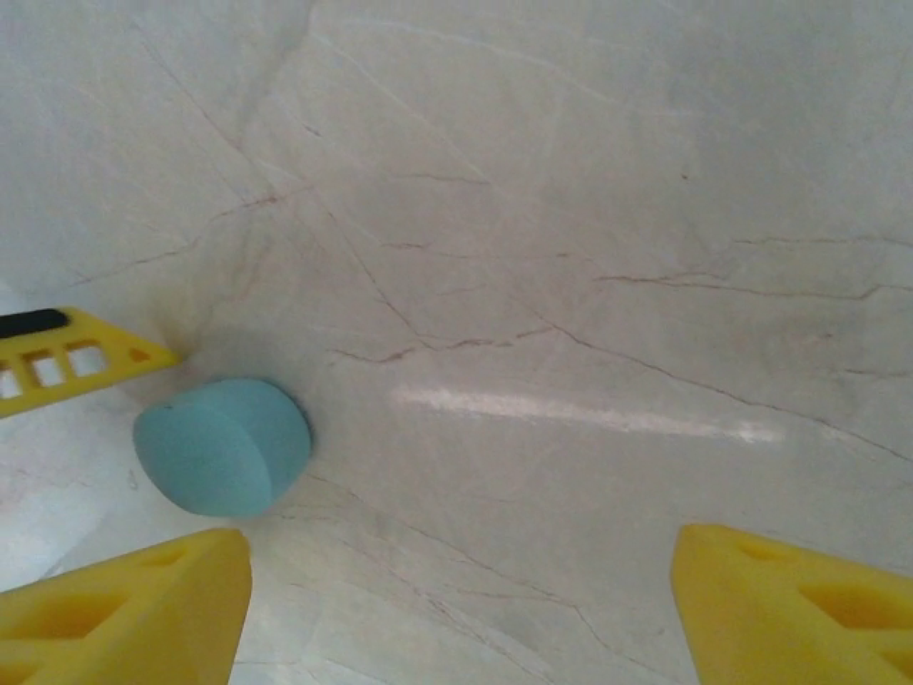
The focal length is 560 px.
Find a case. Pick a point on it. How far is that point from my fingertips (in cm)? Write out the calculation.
Where the fingertips would meet: at (458, 555), depth ≈ 9.3 cm
Case: at (221, 447), depth ≈ 16.4 cm
Forward = object depth − fingertip depth = 16.4 − 9.3 = 7.1 cm
Right of the fingertips ≈ -6.9 cm
Down from the fingertips ≈ -0.5 cm
Straight-line distance = √(forward² + right² + down²) = √(7.1² + (-6.9)² + (-0.5)²) = 9.9 cm
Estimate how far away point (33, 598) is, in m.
0.068
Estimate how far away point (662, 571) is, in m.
0.144
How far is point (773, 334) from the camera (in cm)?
11.2
